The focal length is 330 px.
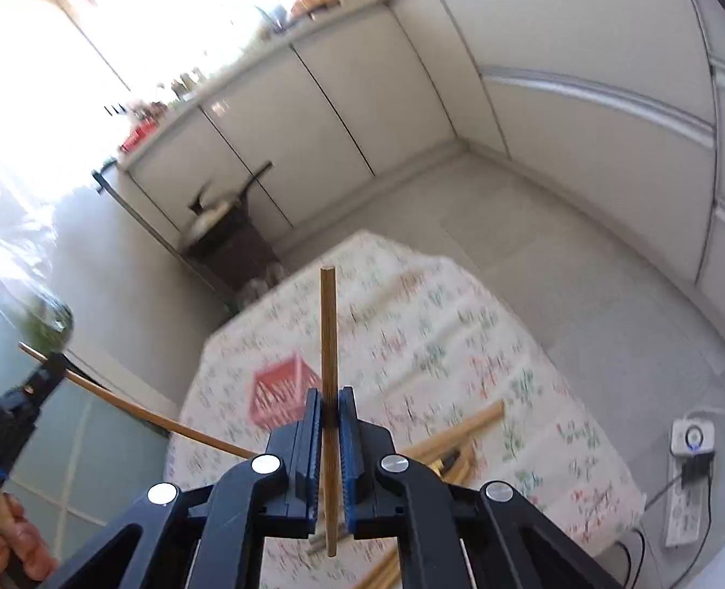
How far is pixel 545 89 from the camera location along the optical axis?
1.885 ft

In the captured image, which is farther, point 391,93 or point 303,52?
point 391,93

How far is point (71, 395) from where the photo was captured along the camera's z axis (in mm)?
406

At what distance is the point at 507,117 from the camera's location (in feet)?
2.70

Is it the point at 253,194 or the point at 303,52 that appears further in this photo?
the point at 253,194

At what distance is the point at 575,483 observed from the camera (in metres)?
0.23

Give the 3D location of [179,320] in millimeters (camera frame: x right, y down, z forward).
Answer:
(-602, 78, 983)

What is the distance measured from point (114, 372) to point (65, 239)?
440 millimetres

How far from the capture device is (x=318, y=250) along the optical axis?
1319 mm

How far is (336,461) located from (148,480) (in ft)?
1.99

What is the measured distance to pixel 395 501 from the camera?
0.07m

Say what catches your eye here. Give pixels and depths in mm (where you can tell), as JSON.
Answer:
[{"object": "floral tablecloth", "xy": [445, 328], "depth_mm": 433}, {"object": "pink perforated basket", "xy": [282, 393]}, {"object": "plug", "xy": [689, 463]}]

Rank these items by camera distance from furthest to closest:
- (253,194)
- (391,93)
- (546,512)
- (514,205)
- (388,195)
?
(388,195) > (253,194) > (391,93) > (514,205) > (546,512)

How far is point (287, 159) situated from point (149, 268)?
0.65 meters

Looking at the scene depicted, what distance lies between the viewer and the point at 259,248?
1.16 m

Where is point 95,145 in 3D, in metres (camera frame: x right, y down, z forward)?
(-1.003, -0.608, 0.888)

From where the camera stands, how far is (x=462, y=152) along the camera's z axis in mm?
1336

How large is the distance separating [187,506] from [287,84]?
128.4 cm
